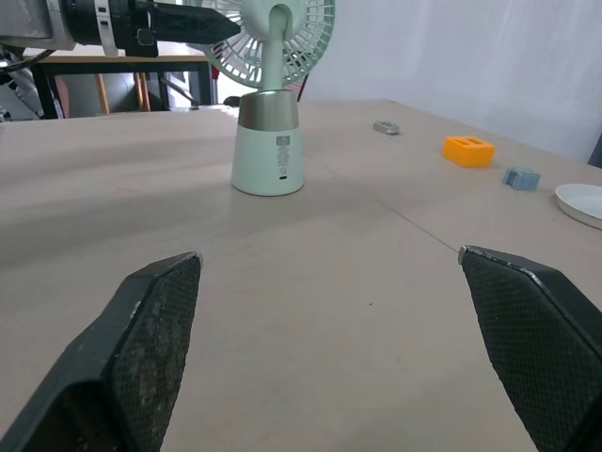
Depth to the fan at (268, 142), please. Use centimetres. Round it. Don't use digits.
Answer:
Thirty-eight centimetres
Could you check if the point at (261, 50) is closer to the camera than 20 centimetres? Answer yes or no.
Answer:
No
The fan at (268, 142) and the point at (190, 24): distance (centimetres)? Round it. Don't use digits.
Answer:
Twelve centimetres
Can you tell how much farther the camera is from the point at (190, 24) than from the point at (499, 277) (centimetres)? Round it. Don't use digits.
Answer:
Twenty-three centimetres
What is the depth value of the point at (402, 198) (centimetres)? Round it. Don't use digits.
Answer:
Forty centimetres
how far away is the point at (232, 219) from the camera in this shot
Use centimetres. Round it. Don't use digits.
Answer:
Thirty-four centimetres
